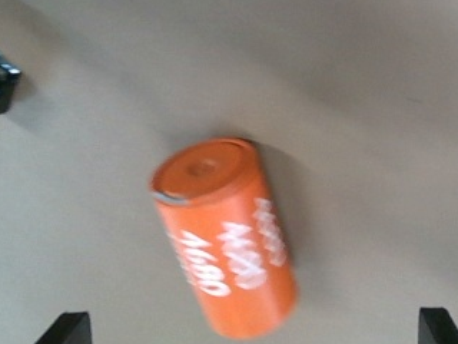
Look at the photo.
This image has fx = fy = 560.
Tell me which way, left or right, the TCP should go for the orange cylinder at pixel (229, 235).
Left.
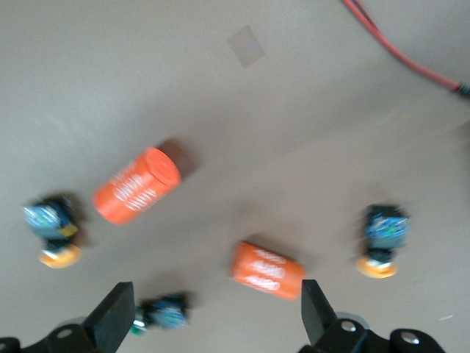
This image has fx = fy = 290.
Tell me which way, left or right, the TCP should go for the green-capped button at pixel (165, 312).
Left.
